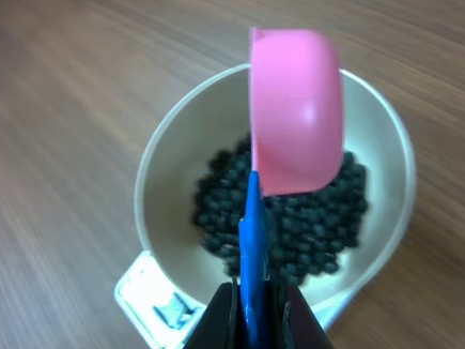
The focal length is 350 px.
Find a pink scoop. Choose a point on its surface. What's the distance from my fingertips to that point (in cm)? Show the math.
Where the fingertips would meet: at (260, 301), depth ≈ 9.5 cm
Pink scoop: at (297, 99), depth ≈ 12.1 cm
Forward = object depth − fingertip depth = 12.1 − 9.5 = 2.6 cm
Right of the fingertips ≈ 1.3 cm
Down from the fingertips ≈ -6.1 cm
Distance = √(forward² + right² + down²) = √(2.6² + 1.3² + (-6.1)²) = 6.8 cm
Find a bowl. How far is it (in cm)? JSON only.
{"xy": [202, 127], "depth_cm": 26.1}
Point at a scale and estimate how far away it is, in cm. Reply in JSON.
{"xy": [164, 317], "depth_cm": 27.4}
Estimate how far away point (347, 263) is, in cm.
22.5
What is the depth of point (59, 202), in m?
0.38
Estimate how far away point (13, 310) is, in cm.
33.6
